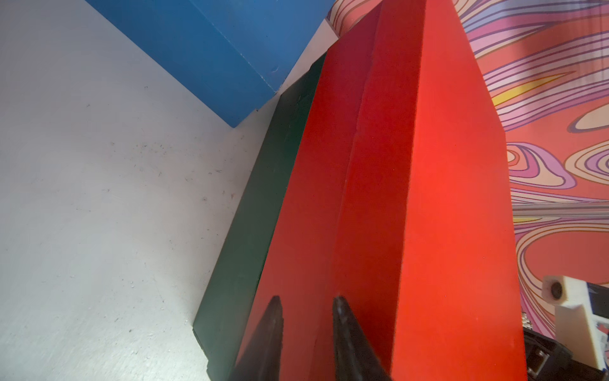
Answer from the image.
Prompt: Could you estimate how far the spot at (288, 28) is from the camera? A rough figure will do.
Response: 223 mm

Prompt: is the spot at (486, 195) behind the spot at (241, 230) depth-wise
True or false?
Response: False

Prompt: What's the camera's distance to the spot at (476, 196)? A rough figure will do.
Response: 166 mm

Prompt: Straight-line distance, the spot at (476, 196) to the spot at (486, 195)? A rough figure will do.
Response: 29 mm

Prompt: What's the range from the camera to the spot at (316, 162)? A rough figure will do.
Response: 170 mm

